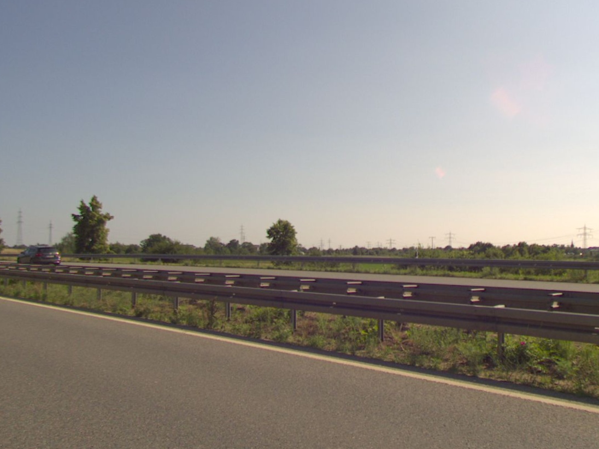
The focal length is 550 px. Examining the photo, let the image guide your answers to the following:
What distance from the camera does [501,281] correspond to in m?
21.5

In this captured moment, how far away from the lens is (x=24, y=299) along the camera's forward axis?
17372mm

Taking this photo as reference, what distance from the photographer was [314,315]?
9.31 metres

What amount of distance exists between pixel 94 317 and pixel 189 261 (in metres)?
27.4

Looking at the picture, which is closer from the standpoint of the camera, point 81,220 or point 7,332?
point 7,332

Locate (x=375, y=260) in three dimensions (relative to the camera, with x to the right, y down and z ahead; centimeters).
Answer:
(383, 176, 2702)

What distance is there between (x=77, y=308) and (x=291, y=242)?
79.8 ft

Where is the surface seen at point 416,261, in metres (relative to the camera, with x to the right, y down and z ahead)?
(6.69, 2.05, 30.36)

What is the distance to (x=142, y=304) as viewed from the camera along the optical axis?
14.3m

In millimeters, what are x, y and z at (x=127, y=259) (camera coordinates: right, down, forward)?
(-13907, 2842, 46738)

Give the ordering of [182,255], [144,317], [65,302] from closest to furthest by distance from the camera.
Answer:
[144,317], [65,302], [182,255]

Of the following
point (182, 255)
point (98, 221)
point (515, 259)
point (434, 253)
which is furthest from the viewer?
point (98, 221)

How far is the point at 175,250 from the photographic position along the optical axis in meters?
48.3

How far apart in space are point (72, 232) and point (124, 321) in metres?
52.9

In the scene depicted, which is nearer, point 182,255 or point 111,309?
point 111,309

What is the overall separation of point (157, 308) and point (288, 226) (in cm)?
2513

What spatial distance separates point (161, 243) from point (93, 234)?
1473cm

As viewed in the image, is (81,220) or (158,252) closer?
(158,252)

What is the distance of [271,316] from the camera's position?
34.7 ft

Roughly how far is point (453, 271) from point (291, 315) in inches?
801

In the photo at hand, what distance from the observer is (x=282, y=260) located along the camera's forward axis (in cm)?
3228

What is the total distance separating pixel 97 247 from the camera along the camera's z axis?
60.4 meters

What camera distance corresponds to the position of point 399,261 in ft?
84.9
